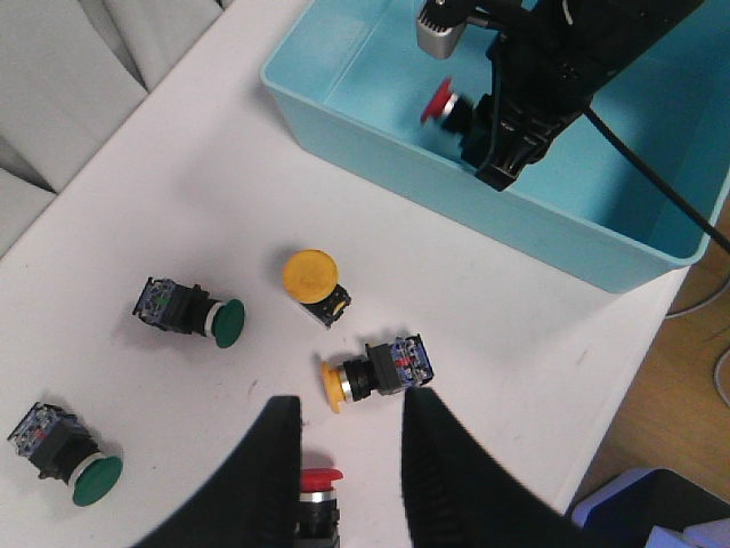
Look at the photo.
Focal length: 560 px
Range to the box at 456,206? roughly 0.433 metres
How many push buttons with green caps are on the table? There are two push buttons with green caps on the table.
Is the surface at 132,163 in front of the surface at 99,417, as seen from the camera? no
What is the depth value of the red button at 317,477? roughly 0.376 metres
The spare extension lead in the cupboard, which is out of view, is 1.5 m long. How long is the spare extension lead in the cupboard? The spare extension lead is 1.5 m long.
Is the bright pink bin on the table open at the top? The bin is open at the top, but it is light blue, not bright pink.
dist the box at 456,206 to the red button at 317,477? roughly 0.220 metres
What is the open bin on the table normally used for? It is normally used for holding or storing things.
